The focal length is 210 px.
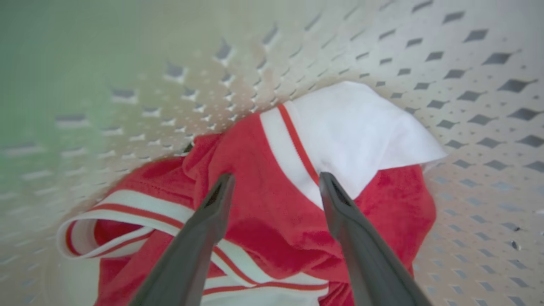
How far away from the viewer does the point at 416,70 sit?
0.297 ft

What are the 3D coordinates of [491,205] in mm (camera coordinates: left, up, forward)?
(-117, -24, 104)

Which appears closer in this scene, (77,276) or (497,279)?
(497,279)

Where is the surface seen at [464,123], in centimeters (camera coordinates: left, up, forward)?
(-9.0, 1.8, 9.3)

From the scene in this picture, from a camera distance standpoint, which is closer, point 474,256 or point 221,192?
point 221,192

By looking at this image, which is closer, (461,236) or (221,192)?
(221,192)

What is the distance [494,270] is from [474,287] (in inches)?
0.83

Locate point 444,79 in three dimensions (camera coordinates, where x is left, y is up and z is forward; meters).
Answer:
(-0.074, 0.035, 0.086)

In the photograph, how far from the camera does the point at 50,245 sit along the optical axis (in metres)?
0.121

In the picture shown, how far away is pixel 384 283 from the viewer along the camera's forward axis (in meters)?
0.057

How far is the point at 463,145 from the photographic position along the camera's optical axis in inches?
3.87

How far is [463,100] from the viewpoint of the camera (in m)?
0.087

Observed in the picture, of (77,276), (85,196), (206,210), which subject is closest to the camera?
(206,210)

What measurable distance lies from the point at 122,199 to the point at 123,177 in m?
0.013

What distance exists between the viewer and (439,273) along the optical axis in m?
0.146

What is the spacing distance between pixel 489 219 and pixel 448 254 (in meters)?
0.045

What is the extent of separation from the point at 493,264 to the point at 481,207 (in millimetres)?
38

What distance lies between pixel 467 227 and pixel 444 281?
0.171 feet

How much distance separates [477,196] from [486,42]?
84mm

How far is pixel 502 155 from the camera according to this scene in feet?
0.291

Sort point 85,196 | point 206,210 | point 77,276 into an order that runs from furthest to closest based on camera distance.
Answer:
1. point 77,276
2. point 85,196
3. point 206,210

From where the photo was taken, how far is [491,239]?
0.362ft

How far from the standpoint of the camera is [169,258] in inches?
2.43
